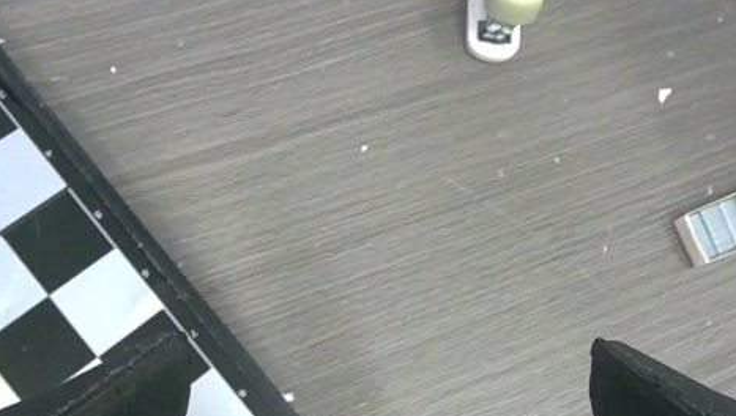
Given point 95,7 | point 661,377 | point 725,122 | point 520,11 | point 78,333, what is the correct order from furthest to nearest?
point 725,122 > point 95,7 > point 520,11 > point 78,333 > point 661,377

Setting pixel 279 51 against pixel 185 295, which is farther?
pixel 279 51

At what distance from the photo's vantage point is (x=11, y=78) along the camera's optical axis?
33.0 cm

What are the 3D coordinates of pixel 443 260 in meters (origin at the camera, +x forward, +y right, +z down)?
(0.356, 0.040, 0.028)

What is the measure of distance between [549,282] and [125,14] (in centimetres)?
26.3

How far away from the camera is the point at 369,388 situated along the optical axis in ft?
1.096

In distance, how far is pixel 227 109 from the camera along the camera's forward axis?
36.2cm

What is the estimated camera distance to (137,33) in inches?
14.44

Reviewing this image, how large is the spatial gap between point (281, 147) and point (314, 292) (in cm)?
7.8

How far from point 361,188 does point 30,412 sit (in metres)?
0.270

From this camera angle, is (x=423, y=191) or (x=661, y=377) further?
(x=423, y=191)

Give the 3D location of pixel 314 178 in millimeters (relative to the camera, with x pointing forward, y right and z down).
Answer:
(358, -27, -14)

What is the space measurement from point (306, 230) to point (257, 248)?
0.026 m

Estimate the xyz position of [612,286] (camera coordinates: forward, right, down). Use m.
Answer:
(0.364, 0.134, 0.043)

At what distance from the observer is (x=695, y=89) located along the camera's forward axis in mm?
403

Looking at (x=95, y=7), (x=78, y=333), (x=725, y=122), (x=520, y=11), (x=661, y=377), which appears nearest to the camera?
(x=661, y=377)

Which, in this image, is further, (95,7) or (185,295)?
(95,7)

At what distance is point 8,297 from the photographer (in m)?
0.304

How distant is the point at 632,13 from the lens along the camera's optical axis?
16.19 inches

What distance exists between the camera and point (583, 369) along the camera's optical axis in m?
0.350

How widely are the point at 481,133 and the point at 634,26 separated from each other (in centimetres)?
12.2

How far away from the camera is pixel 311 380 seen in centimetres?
33.1

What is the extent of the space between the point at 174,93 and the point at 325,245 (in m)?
0.110
